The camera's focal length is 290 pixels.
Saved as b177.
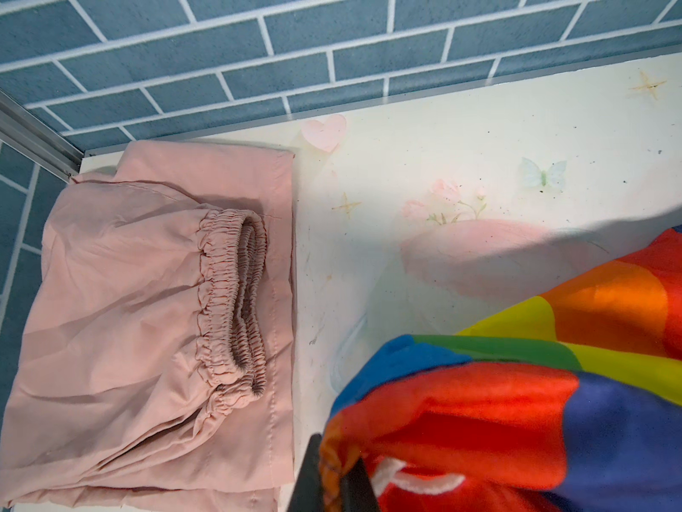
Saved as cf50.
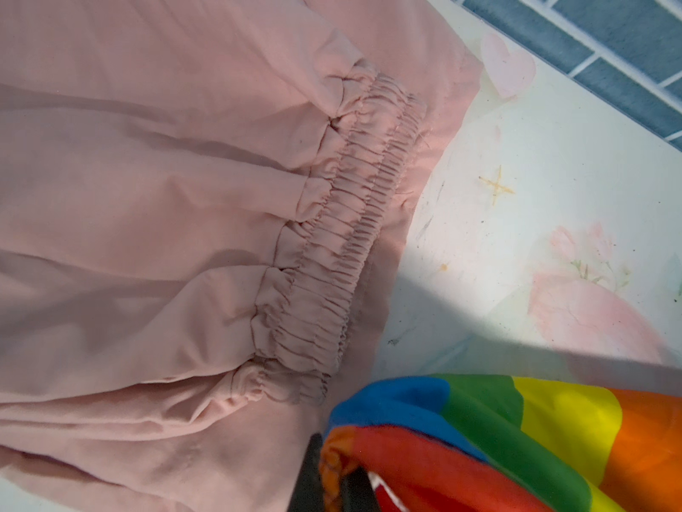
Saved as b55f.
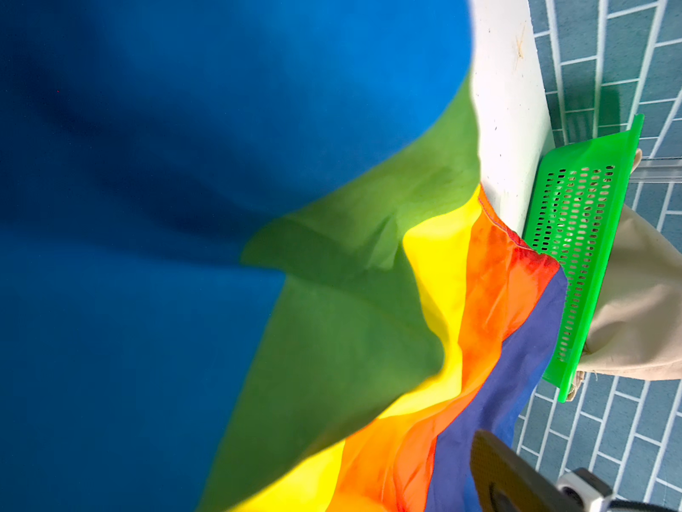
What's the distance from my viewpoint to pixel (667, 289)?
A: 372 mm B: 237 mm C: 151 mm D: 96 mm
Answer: A
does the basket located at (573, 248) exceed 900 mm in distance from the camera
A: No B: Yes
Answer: A
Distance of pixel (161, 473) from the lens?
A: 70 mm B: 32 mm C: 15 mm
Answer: A
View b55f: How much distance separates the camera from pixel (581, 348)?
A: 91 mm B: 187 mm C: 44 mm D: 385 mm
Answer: D
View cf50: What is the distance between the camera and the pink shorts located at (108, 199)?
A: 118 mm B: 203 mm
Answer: A
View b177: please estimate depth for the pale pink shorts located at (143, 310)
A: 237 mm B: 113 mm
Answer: A
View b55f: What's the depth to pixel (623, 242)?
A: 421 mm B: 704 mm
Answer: A
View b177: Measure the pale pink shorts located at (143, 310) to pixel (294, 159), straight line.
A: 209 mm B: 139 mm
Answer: A
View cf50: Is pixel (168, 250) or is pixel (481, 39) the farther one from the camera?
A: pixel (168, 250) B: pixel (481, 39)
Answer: B
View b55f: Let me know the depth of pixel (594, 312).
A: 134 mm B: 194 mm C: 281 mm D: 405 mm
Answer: D
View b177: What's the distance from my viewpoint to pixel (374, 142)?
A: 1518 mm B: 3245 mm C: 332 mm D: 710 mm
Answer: C
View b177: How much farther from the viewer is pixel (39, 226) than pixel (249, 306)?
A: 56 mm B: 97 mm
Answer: B
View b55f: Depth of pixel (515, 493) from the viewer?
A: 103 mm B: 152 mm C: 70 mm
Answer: C
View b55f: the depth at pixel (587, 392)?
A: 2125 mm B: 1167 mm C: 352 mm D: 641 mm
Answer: D
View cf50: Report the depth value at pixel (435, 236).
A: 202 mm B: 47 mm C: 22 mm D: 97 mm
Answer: A
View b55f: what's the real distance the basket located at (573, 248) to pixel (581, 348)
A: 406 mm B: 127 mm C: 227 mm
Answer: B
